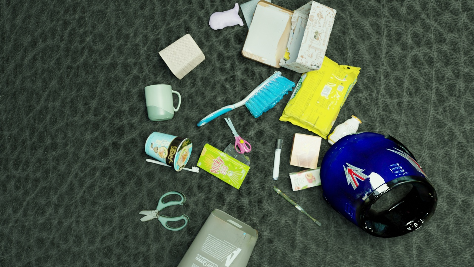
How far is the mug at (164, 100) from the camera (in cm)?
109.0
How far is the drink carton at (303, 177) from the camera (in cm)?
104.2
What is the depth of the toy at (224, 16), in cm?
108.4
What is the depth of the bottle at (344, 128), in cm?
102.2
